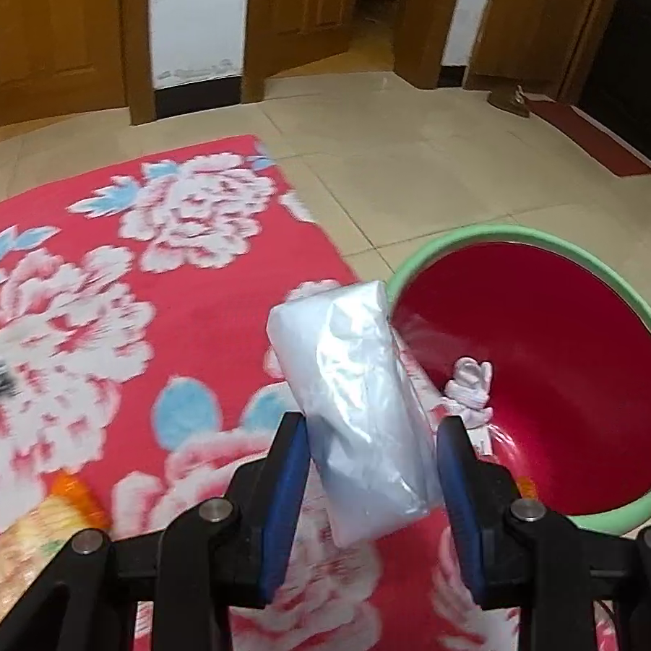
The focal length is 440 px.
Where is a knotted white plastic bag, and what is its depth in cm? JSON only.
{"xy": [333, 341], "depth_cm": 11.7}
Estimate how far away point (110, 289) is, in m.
0.224
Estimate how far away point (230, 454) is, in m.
0.179
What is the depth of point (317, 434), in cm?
10.9
